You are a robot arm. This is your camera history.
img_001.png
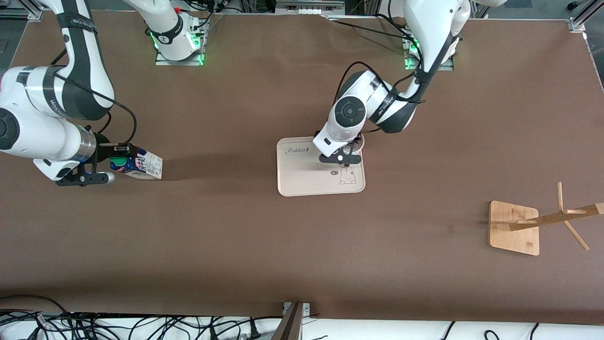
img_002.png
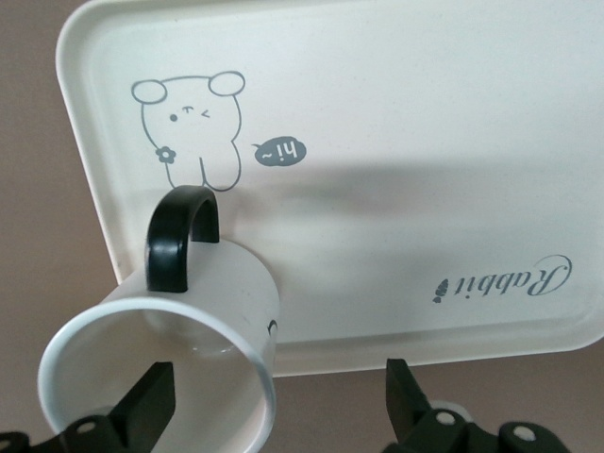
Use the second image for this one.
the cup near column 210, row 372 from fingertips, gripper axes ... 0.046 metres left; 0.025 metres down; 0.048 metres forward
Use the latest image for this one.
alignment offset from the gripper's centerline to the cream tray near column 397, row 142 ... 0.061 metres right; 0.107 metres up
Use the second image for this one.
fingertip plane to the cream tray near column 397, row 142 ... 0.044 metres
